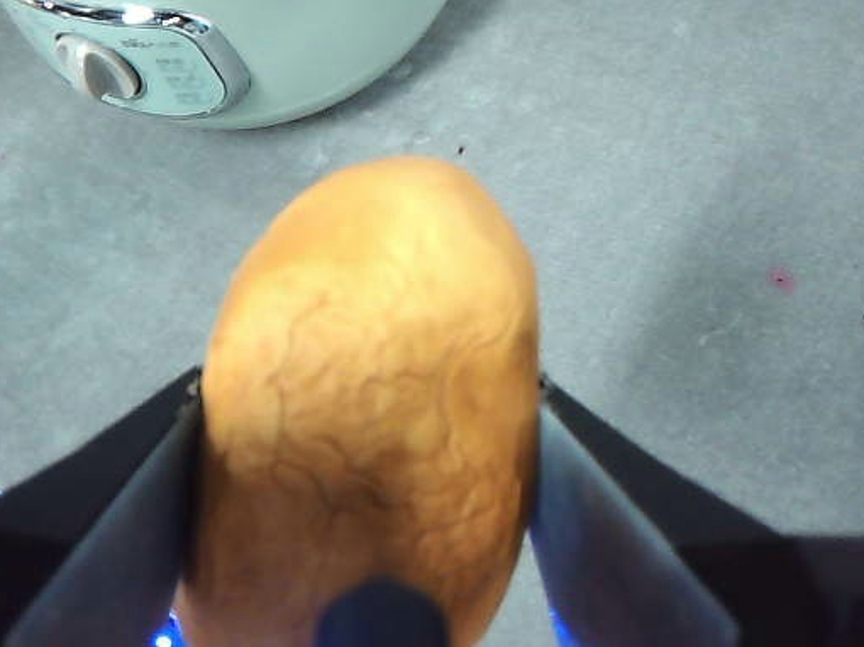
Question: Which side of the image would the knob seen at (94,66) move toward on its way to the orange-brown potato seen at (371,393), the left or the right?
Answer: right

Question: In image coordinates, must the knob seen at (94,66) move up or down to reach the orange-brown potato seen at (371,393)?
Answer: down

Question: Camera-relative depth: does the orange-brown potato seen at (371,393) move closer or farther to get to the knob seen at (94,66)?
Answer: farther

